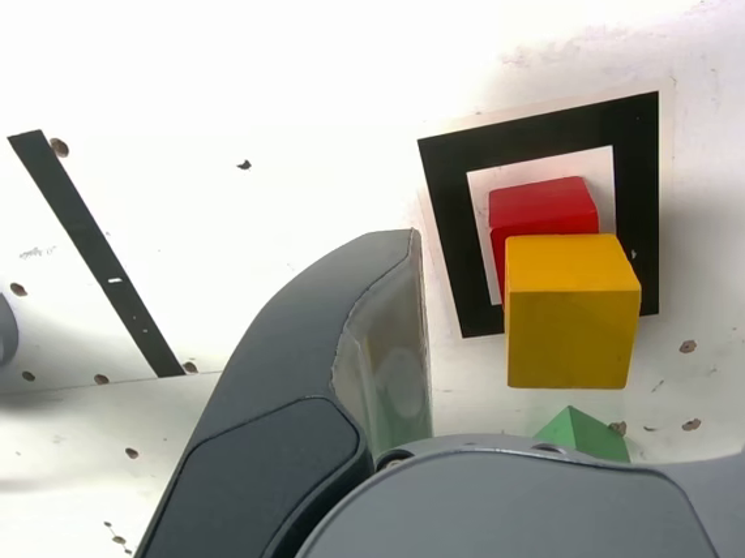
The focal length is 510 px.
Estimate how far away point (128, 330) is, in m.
0.292
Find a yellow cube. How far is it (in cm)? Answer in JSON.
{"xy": [572, 288], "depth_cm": 15.6}
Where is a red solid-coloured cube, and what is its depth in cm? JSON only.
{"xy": [555, 206], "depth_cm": 19.6}
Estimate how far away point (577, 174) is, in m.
0.218
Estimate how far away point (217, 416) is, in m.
0.074
